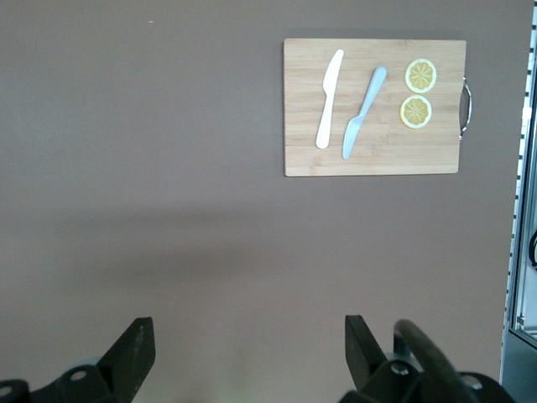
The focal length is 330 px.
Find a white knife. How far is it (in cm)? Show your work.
Location: (332, 71)
Edges: (319, 147), (335, 52)
Apparent span = sqrt((335 - 319)^2 + (147 - 52)^2) = 96 px
True span: about 16.6 cm
Distance from the camera = focal length * true span / apparent span = 330 * 16.6 / 96 = 57.1 cm
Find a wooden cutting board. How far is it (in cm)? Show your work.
Location: (388, 147)
Edges: (284, 107), (459, 107)
Apparent span = 459 - 284 = 175 px
True span: about 32.1 cm
Distance from the camera = focal length * true span / apparent span = 330 * 32.1 / 175 = 60.5 cm
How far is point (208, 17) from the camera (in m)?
0.553
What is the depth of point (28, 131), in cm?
56.1
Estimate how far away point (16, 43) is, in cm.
54.1
